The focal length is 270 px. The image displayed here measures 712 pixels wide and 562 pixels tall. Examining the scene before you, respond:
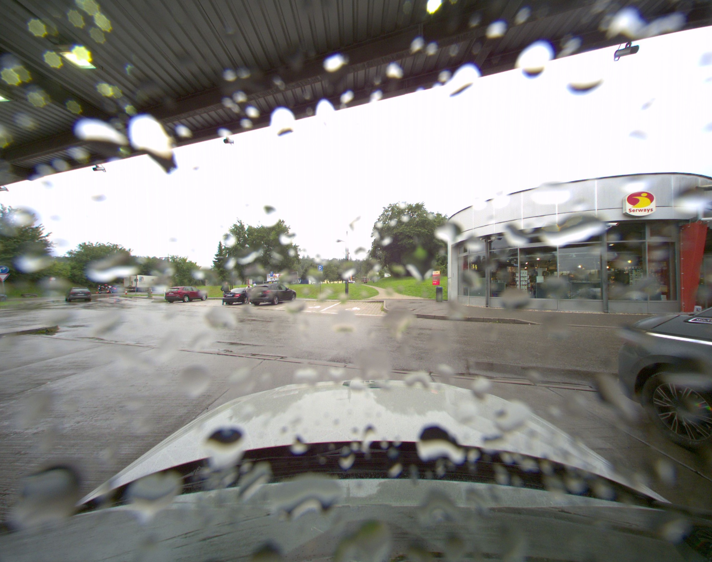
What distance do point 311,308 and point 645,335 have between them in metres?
15.5

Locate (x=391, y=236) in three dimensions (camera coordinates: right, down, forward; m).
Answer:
(4.68, -6.57, 41.68)

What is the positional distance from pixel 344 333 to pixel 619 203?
39.1 ft

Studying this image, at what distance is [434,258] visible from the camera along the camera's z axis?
40.3m

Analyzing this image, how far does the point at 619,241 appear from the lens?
10.8 metres

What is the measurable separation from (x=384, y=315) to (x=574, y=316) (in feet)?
23.8

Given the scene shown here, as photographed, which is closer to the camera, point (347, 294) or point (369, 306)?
point (369, 306)

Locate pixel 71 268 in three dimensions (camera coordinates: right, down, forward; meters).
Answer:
(-56.02, -2.03, 51.47)

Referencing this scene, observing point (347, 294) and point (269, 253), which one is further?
point (269, 253)

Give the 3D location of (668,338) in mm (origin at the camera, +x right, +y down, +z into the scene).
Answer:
(2974, 562, 2579)

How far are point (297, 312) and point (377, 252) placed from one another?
3314 centimetres

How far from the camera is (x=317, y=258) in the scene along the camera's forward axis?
25440 millimetres

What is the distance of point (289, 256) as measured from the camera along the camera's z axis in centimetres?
5273

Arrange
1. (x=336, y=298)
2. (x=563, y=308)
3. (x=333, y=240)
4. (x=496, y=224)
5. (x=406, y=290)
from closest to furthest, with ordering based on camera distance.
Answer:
(x=563, y=308) < (x=496, y=224) < (x=333, y=240) < (x=336, y=298) < (x=406, y=290)

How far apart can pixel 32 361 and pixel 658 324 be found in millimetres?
9982

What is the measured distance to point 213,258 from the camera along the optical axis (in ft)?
154

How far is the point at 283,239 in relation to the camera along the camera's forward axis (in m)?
51.7

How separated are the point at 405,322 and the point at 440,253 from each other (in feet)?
115

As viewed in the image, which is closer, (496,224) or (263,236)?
(496,224)

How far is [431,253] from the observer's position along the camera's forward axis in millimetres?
43733

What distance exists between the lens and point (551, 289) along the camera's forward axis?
12166mm

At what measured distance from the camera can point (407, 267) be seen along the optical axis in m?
50.0

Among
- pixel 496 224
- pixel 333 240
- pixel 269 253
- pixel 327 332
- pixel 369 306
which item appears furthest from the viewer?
pixel 269 253
